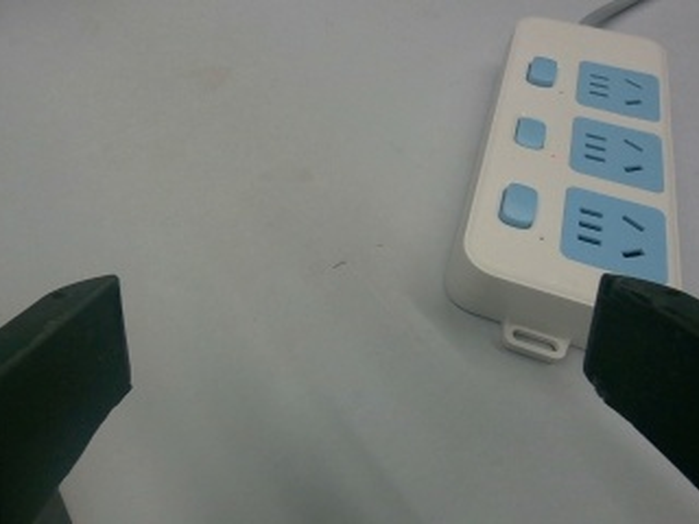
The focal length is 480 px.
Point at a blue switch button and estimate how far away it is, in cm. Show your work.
Pixel: (518, 199)
Edge pixels: (501, 201), (535, 210)
Apparent span = √((535 - 501)² + (210 - 201)²) = 35 px
Real span ≈ 1.2 cm
Depth = focal length · real span / apparent span = 480 · 1.2 / 35 = 16.5 cm
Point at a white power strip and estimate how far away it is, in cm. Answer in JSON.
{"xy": [571, 217], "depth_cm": 16.8}
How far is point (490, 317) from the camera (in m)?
0.17
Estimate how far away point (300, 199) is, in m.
0.21
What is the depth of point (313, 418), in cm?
15.8
